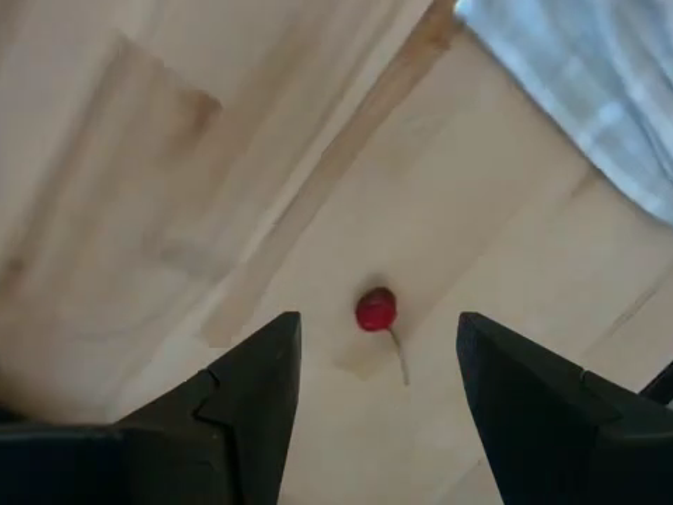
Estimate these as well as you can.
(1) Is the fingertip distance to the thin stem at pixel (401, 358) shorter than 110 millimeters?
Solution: no
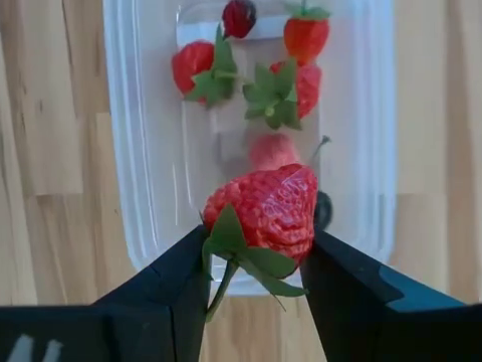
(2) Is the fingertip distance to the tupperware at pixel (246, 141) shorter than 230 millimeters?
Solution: yes
